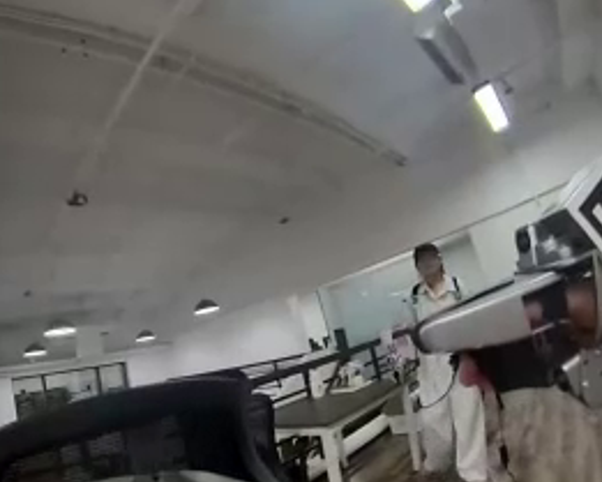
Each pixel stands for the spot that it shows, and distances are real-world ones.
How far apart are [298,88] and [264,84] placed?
0.436 meters

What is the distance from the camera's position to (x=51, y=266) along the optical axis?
14.684 ft

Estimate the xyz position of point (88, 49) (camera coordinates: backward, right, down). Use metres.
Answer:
(-1.945, -1.257, -1.362)

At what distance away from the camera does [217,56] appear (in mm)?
2677

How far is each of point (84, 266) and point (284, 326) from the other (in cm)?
360.5

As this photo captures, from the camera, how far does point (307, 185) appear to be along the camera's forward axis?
5.556 metres

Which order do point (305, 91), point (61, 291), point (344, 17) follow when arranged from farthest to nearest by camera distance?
point (61, 291) → point (305, 91) → point (344, 17)

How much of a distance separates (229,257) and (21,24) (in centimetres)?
528.0

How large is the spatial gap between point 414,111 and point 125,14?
352.9 cm

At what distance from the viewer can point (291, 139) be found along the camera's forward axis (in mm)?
4308

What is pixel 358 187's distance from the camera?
19.896 ft

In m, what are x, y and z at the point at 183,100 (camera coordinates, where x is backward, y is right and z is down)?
(-3.005, -0.957, -1.299)

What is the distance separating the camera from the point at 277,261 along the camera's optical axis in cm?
637.9

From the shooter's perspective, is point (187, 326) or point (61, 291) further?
point (187, 326)

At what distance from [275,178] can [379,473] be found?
375.3 cm

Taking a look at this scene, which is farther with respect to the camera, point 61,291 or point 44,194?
point 61,291

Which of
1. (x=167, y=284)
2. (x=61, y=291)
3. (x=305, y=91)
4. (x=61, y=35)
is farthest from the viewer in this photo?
(x=167, y=284)

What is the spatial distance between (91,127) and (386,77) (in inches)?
115.84

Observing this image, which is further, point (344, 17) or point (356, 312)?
point (356, 312)

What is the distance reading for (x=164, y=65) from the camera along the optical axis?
2463 millimetres

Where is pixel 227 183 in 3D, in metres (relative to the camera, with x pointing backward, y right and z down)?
(-4.651, -0.930, -0.777)

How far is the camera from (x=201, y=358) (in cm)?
618.9

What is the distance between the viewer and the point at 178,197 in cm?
447.3
